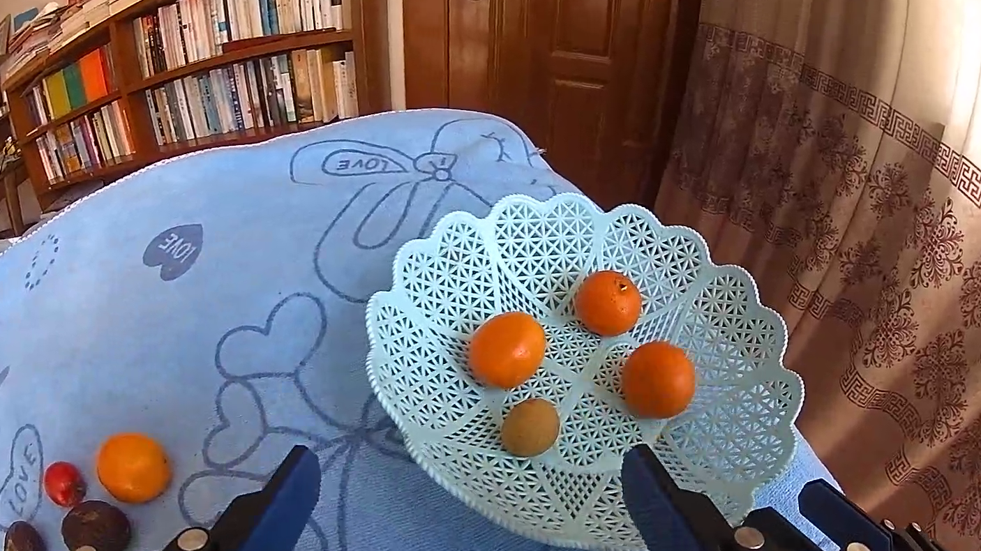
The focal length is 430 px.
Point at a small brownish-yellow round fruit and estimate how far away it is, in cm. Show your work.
Location: (532, 425)
Endpoints: (502, 427), (559, 427)
Apparent size = 559 - 502 = 57 px
Physical size: about 2.6 cm
Depth = focal length * physical size / apparent size = 430 * 2.6 / 57 = 19.6 cm
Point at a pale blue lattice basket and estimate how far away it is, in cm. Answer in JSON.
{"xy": [527, 255], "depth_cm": 26.3}
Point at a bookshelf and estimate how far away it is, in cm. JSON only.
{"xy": [136, 91], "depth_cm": 87.7}
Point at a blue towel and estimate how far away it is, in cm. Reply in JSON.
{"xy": [190, 305], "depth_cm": 25.5}
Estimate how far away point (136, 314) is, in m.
0.247
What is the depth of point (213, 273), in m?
0.279
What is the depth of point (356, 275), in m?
0.275
